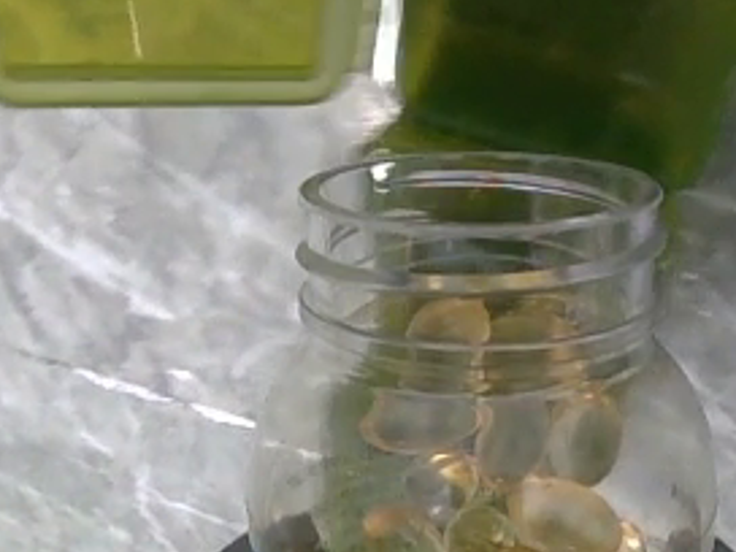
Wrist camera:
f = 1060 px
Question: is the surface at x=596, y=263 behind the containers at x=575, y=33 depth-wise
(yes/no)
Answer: no

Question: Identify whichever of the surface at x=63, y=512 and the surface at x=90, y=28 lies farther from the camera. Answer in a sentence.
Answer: It's the surface at x=63, y=512.

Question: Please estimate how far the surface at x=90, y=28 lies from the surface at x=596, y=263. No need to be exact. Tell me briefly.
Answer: About 57 mm, straight-line.

